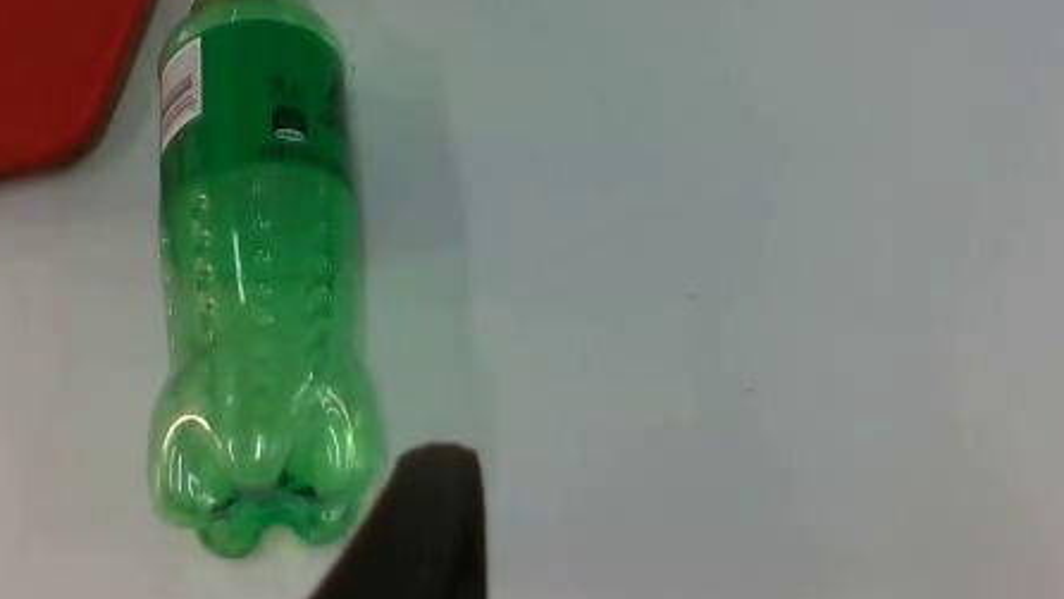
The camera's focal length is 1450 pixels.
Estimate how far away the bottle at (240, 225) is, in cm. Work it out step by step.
True size ≈ 5.7 cm
Opposite edges: (161, 225), (359, 225)
Size in pixels = 359 − 161 = 198 px
Depth = focal length × true size / size in pixels = 1450 × 5.7 / 198 = 41.7 cm
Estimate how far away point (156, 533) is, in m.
0.409
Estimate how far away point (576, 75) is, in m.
0.517
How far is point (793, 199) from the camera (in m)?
0.479
